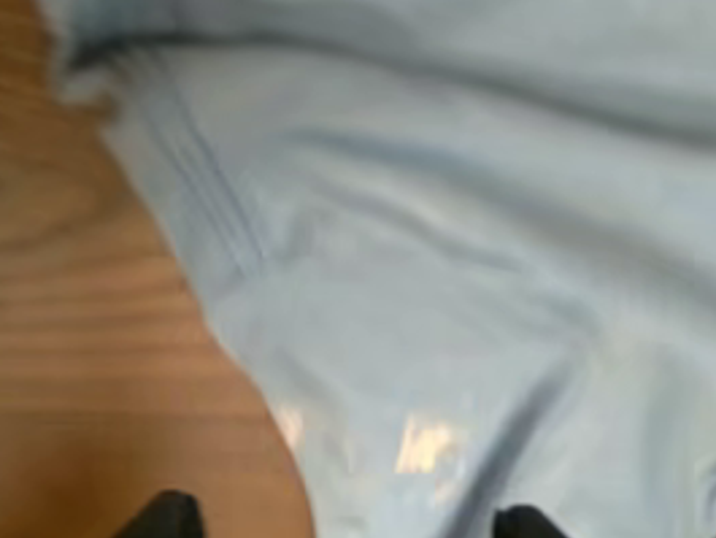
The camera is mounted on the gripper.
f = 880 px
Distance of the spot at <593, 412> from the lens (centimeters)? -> 29.5 centimeters.
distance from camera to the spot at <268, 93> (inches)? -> 8.6 inches.
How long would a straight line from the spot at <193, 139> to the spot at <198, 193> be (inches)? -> 0.6 inches.
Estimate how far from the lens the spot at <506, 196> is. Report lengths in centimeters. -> 24.6 centimeters.
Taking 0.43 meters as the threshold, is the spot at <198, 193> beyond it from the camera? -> No.
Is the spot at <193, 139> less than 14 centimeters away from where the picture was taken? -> No.
